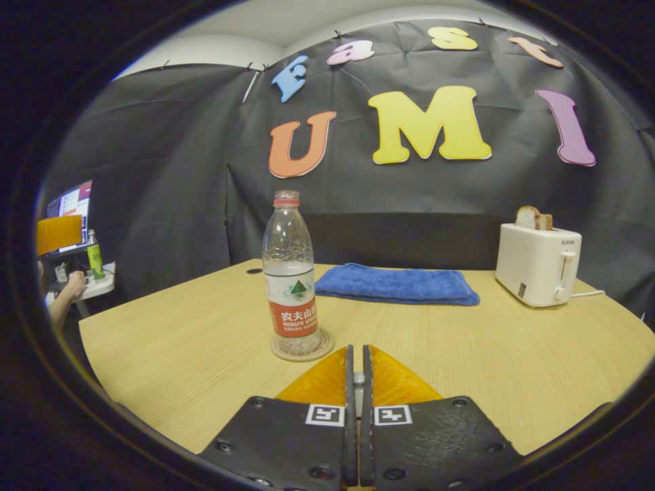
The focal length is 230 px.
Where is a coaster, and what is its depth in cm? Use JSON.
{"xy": [327, 345], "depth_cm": 27.8}
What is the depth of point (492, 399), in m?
0.15
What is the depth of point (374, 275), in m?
0.50
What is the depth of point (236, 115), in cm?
70.5
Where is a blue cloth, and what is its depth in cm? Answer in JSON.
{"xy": [357, 281], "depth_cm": 46.4}
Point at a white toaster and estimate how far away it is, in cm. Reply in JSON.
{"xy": [539, 253], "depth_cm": 30.6}
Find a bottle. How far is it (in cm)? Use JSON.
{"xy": [287, 247], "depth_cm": 21.7}
